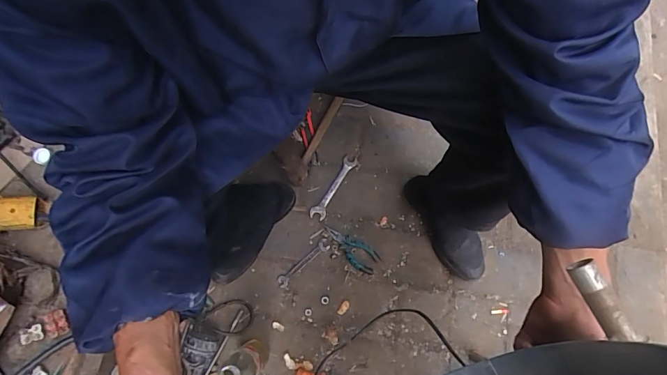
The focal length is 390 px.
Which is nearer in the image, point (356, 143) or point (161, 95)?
point (161, 95)

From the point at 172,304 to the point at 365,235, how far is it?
0.629m

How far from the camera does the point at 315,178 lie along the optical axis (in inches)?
38.02

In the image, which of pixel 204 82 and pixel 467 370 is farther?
pixel 467 370

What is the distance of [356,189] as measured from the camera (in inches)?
37.95

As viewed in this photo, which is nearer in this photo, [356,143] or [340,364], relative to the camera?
[340,364]

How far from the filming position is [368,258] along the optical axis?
0.912m

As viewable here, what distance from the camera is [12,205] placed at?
2.334 feet

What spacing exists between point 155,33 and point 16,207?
0.637 m

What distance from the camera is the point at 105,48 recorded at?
1.003ft

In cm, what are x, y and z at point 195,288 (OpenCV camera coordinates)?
(-12.5, 9.2, 35.7)

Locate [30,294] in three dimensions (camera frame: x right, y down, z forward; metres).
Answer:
(-0.558, 0.197, 0.727)

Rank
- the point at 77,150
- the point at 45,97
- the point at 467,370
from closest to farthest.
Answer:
the point at 45,97
the point at 77,150
the point at 467,370

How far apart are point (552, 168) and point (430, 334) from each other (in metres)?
0.600

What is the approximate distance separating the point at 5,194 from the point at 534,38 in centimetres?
92.3

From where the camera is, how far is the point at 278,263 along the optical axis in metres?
0.913

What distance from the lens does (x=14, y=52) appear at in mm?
284

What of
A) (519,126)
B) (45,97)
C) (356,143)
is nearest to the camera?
(45,97)

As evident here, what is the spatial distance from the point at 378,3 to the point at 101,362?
0.836 m

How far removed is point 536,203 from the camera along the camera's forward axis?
1.315ft

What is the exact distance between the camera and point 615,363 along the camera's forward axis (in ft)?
1.131

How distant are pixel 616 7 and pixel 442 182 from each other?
0.444 m

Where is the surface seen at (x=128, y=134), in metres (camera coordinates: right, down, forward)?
(-0.187, -0.049, 0.361)
